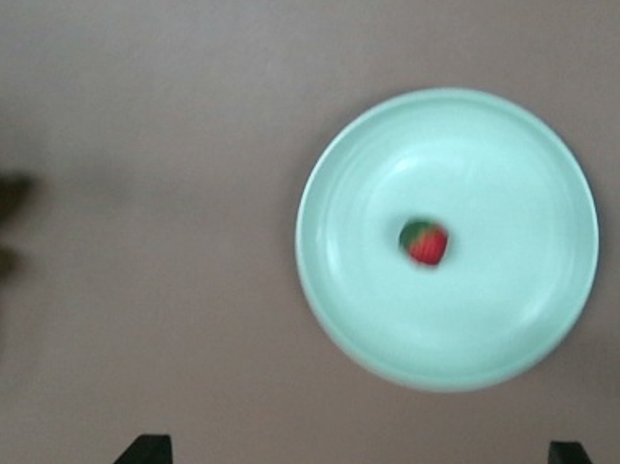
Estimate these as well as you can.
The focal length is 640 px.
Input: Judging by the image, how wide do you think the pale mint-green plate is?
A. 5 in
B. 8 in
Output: B.
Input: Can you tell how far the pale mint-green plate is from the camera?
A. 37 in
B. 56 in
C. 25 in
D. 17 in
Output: D.
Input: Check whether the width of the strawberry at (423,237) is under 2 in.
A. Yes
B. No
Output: A.
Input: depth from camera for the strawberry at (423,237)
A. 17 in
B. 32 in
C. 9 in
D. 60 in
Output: A.
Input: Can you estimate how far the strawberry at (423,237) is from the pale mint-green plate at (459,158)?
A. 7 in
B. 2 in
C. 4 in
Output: B.
